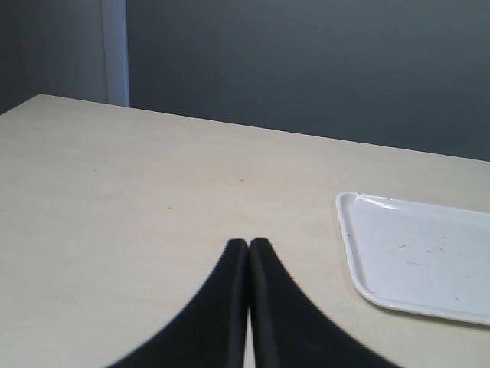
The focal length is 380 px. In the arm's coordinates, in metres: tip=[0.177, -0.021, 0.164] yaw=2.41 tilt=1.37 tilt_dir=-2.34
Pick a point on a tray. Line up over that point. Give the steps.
Tray: pixel (422, 253)
Going straight down, the gripper lands: below the image
Offset right in the image ≈ 0.238 m
Offset up in the image ≈ 0.236 m
Image right, in the arm's axes = (cos(yaw), sin(yaw)) = (cos(2.41), sin(2.41)) = (-0.744, 0.668)
Image up, in the arm's axes = (-sin(yaw), cos(yaw)) = (-0.668, -0.744)
Move = offset right × image right + offset up × image up = 0.238 × (-0.744, 0.668) + 0.236 × (-0.668, -0.744) = (-0.335, -0.017) m
Goal = tip + move = (0.177, -0.021) + (-0.335, -0.017) = (-0.158, -0.038) m
Distance to move = √((-0.335)² + (-0.017)²) = 0.335 m
Already lined up (within 0.02 m)? 0.335 ≥ 0.02, so no
